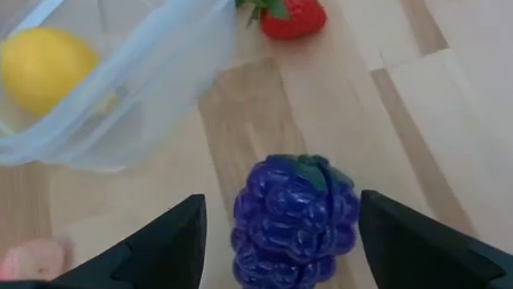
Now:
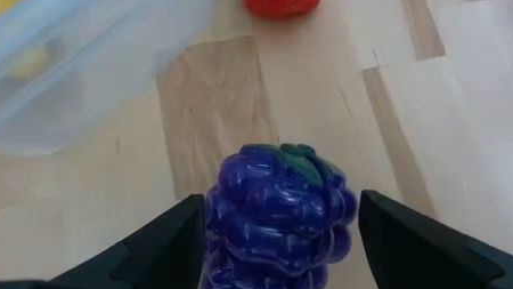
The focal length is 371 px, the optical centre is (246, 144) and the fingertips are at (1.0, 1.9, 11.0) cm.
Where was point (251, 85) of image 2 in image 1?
[276, 98]
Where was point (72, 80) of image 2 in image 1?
[136, 111]
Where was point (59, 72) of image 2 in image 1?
[126, 106]
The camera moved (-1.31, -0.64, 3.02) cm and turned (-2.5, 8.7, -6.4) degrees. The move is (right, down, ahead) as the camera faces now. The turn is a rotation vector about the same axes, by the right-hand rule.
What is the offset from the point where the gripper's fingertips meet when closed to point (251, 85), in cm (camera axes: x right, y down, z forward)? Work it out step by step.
Same point in image 1: (276, 98)
Lens distortion: small
Without the rotation = (276, 98) rotated by (2.5, -8.7, 6.4) degrees = (226, 82)
Disparity in x = 226 - 251 = -25 px
Pixels from centre = 226 - 246 = -20 px
Depth = (focal length * move right - pixels from centre * move ahead) / disparity = (371 * (-1.31) - (-20) * 3.02) / (-25) = (-486.01 - (-60.4)) / (-25) = -425.61 / (-25) = 17.0 cm
Right of the camera = (x - centre x) * depth / focal length = (251 - 246) * 17.0 / 371 = 0.2 cm
Down from the camera = (y - centre y) * depth / focal length = (85 - 144) * 17.0 / 371 = -2.7 cm
Offset = (right, down, depth) - fingertips = (0.2, -2.7, 17.0) - (1.0, 1.9, 11.0) = (-0.8, -4.6, 6.0) cm
Between the fingers? no
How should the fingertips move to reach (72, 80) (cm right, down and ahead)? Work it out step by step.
Same point in image 1: (136, 111)
Lens distortion: small
Without the rotation = (136, 111) rotated by (2.5, -8.7, 6.4) degrees = (76, 76)
Disparity in x = 76 - 72 = 4 px, too small to triangulate
Depth: about 10.8 cm
Right of the camera = (x - centre x) * depth / focal length = (72 - 246) * 10.8 / 371 = -5.1 cm
Down from the camera = (y - centre y) * depth / focal length = (80 - 144) * 10.8 / 371 = -1.9 cm
Offset = (right, down, depth) - fingertips = (-5.1, -1.9, 10.8) - (1.0, 1.9, 11.0) = (-6.1, -3.8, -0.2) cm
Between the fingers? no
